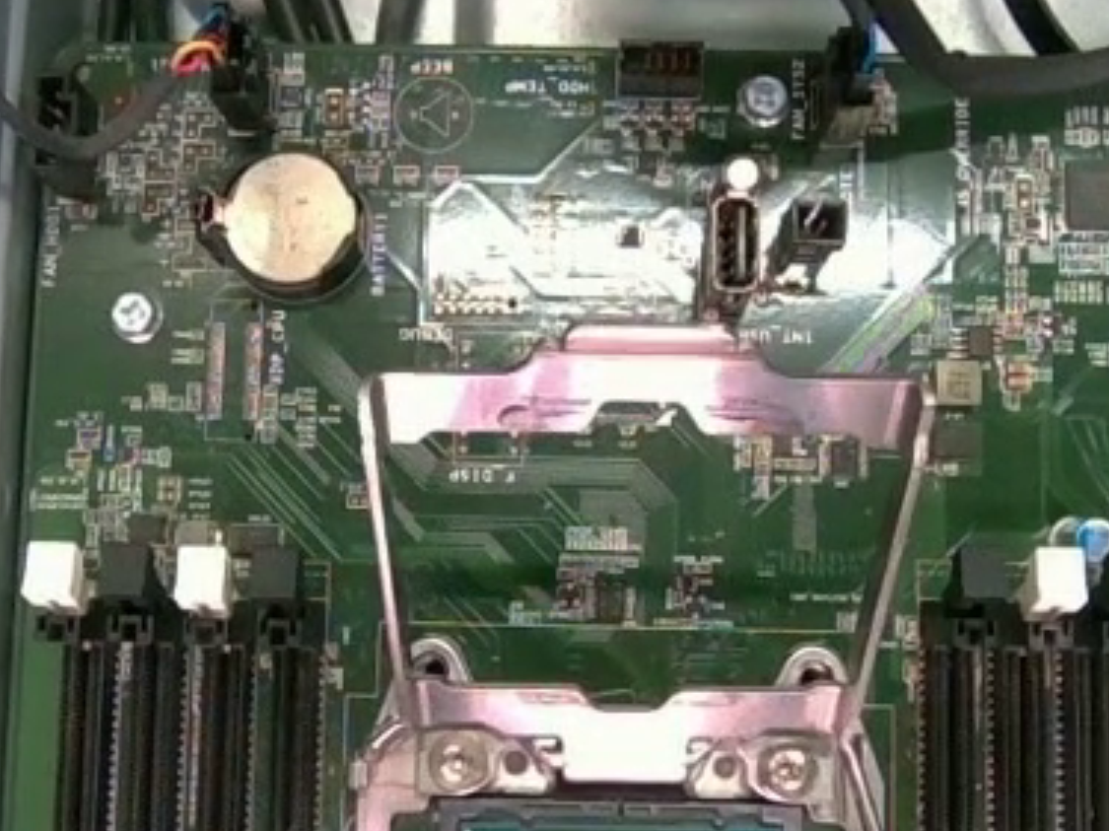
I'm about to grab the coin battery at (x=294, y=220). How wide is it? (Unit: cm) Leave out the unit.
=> 2.2
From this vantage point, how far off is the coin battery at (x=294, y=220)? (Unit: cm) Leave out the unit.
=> 17.3
